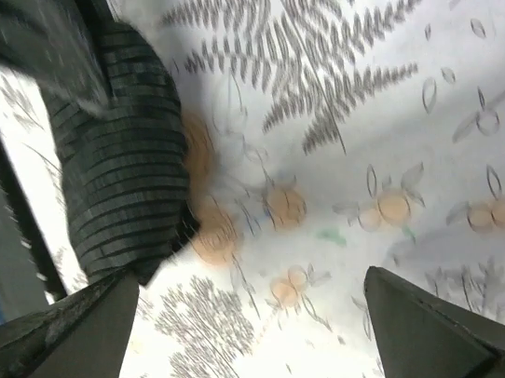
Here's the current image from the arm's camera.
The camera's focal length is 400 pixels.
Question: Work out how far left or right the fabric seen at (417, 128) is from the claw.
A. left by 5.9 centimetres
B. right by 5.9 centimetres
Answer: B.

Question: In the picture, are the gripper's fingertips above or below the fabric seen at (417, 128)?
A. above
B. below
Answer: B.

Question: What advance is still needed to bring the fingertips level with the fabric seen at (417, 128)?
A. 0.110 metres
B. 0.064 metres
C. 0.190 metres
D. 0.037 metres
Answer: D.

